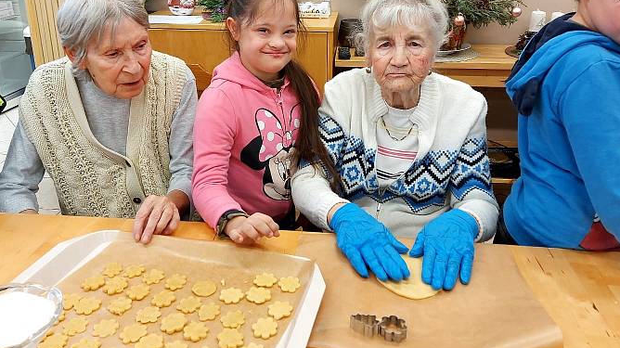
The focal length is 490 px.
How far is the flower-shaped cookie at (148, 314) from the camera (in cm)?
86.5
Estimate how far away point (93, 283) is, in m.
0.936
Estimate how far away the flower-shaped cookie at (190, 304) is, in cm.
88.5
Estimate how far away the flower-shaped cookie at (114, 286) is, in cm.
92.9
